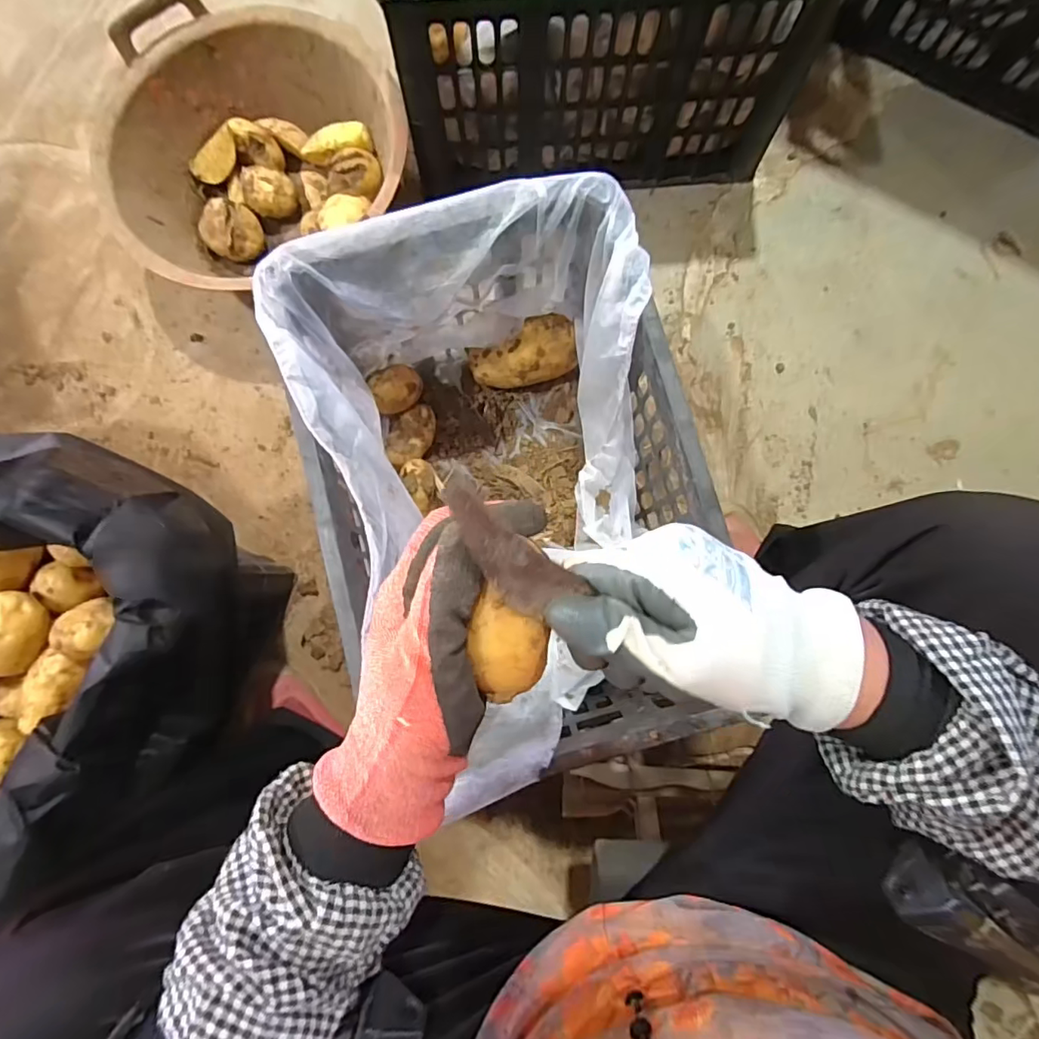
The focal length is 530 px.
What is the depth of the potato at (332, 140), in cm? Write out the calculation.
Endpoints: (300, 154), (371, 135)
True size: about 10.4 cm
Apparent size = sqrt((371 - 300)^2 + (154 - 135)^2) = 73 px
Distance from the camera = focal length * true size / apparent size = 530 * 10.4 / 73 = 75.5 cm
